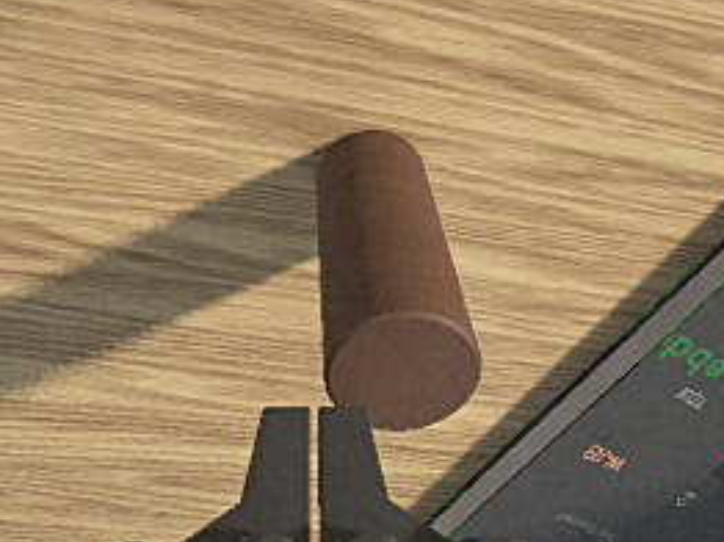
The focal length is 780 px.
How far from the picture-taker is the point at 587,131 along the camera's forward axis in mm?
164

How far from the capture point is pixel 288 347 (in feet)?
0.63

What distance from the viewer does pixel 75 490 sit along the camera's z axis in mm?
215

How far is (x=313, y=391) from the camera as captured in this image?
0.656 feet

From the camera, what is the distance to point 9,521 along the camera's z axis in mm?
220

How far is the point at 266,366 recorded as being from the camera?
0.19m

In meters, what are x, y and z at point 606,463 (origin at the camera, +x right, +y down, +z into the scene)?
(0.064, 0.050, 0.206)

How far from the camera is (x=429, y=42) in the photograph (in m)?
0.15

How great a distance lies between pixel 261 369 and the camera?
195mm

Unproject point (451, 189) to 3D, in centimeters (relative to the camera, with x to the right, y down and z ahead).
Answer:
(1.9, -1.8, 17.0)

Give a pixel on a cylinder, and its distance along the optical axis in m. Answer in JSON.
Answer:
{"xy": [391, 288], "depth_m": 0.114}
